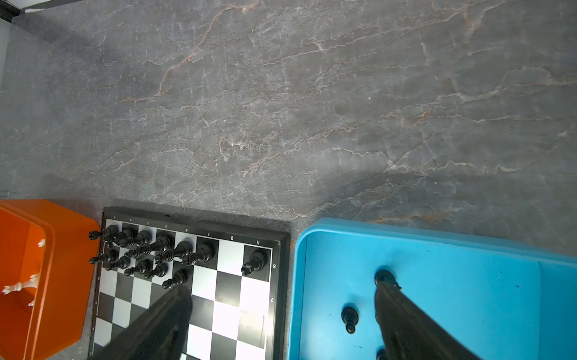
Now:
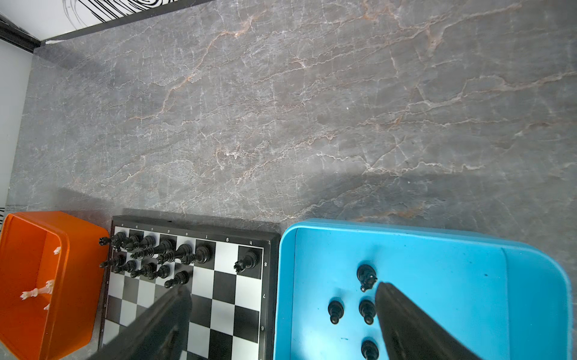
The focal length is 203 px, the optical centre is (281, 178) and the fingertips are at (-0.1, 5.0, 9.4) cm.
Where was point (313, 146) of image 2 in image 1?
[329, 139]
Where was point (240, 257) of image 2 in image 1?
[246, 258]
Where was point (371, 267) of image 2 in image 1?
[390, 273]
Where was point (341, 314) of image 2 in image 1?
[356, 322]
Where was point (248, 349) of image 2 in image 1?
[254, 354]
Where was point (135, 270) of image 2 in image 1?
[129, 268]
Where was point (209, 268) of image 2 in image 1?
[212, 268]
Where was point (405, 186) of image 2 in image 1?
[431, 186]
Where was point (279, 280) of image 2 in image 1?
[293, 286]
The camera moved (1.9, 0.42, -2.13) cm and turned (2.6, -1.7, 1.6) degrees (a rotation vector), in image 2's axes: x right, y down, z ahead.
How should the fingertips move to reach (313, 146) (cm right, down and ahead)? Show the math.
Match in image 1: (329, 139)
Lens distortion: small
Without the rotation = (329, 139) rotated by (-2.6, 1.7, -1.6) degrees = (334, 147)
Shift in x = 334 - 313 = 21 px
Pixels from centre = 334 - 281 = 53 px
Depth = (focal length · move right - pixels from centre · move ahead) / shift = (203 · 1.9 - 53 · (-2.13)) / 21 = (385.7 - (-112.89)) / 21 = 498.59 / 21 = 23.7 cm
Right of the camera ≈ 3.8 cm
Down from the camera ≈ -3.5 cm
From the fingertips = (right, down, depth) - fingertips = (3.8, -3.5, 23.7) - (-0.1, 5.0, 9.4) = (3.9, -8.5, 14.3) cm
Would the fingertips close on that exact spot? no
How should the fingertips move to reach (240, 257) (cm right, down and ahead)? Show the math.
Match in image 1: (246, 258)
Lens distortion: small
Without the rotation = (246, 258) rotated by (-2.6, 1.7, -1.6) degrees = (254, 269)
Shift in x = 254 - 240 = 14 px
Pixels from centre = 254 - 281 = -27 px
Depth = (focal length · move right - pixels from centre · move ahead) / shift = (203 · 1.9 - (-27) · (-2.13)) / 14 = (385.7 - 57.51) / 14 = 328.19 / 14 = 23.4 cm
Right of the camera ≈ -4.7 cm
Down from the camera ≈ 8.6 cm
From the fingertips = (right, down, depth) - fingertips = (-4.7, 8.6, 23.4) - (-0.1, 5.0, 9.4) = (-4.6, 3.6, 14.0) cm
Would the fingertips close on that exact spot? no
